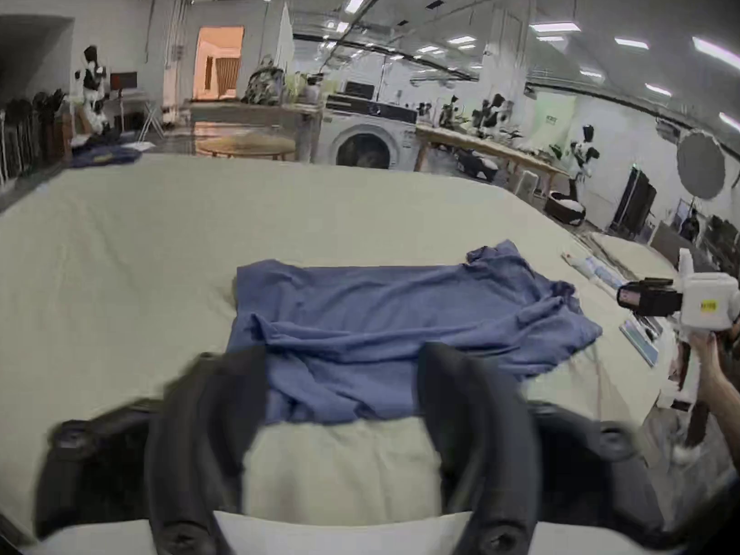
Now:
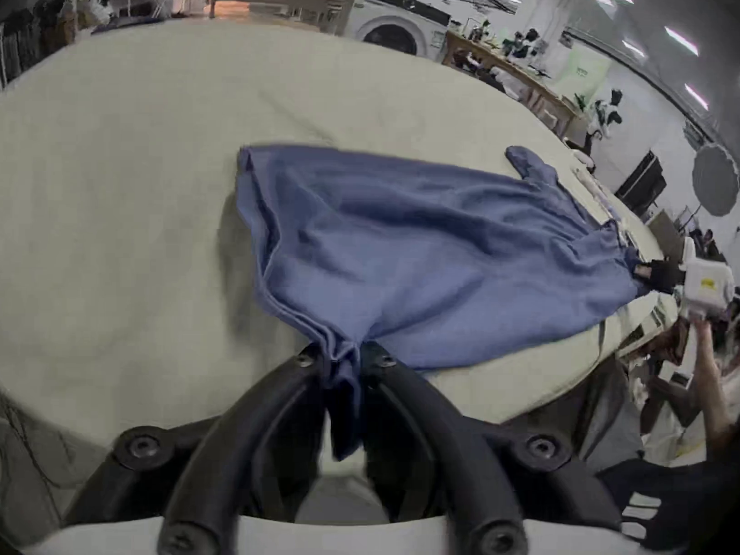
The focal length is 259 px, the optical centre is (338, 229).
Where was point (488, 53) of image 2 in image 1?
[459, 139]
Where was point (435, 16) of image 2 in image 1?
[403, 115]
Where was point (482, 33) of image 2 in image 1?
[452, 110]
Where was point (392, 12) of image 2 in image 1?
[359, 121]
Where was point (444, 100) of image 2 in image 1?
[414, 238]
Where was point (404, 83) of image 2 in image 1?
[370, 228]
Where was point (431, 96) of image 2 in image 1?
[399, 238]
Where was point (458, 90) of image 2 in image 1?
[431, 209]
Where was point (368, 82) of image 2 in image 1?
[328, 244]
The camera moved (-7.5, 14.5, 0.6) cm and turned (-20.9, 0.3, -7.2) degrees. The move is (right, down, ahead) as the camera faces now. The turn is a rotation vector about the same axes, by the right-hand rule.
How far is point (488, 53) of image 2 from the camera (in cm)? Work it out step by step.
Match in image 1: (459, 139)
Lens distortion: too large to triangulate
Depth ≈ 127.9 cm
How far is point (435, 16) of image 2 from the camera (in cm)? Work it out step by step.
Match in image 1: (403, 115)
Lens distortion: too large to triangulate
Depth ≈ 112.2 cm
